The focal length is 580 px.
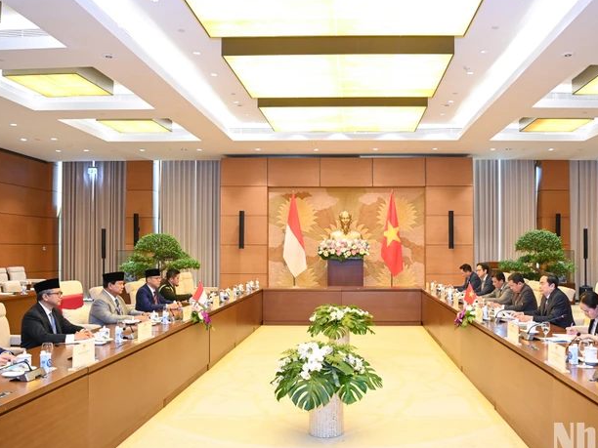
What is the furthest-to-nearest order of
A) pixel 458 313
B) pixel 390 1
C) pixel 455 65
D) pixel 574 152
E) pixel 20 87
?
pixel 574 152 → pixel 20 87 → pixel 455 65 → pixel 458 313 → pixel 390 1

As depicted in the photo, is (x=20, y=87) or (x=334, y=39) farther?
(x=20, y=87)

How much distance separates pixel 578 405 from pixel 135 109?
7675 millimetres

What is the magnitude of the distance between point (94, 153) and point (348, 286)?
21.9ft

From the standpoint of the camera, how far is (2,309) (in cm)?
538

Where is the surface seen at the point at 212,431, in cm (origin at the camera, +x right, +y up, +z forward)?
(-65, -157, 445)

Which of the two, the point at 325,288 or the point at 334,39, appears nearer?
the point at 334,39

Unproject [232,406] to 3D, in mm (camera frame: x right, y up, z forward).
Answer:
(-583, -1601, 5155)

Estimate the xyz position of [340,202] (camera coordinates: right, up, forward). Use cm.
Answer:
(97, 50, 1349)

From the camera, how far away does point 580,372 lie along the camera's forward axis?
11.0 feet

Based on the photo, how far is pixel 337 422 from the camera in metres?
4.22

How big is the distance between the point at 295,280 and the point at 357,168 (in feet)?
9.45

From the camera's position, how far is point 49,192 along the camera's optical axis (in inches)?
581

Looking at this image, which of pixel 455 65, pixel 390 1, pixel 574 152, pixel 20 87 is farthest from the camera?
pixel 574 152

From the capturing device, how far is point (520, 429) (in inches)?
163

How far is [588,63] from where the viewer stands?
6.38m

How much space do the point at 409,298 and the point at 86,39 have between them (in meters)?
6.67

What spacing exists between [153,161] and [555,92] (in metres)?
9.48

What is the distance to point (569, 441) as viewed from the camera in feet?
10.4

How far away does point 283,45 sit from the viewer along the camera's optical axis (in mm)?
6306

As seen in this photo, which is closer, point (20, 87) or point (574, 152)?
point (20, 87)

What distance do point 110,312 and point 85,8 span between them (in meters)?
2.90

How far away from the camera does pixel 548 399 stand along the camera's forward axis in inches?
138
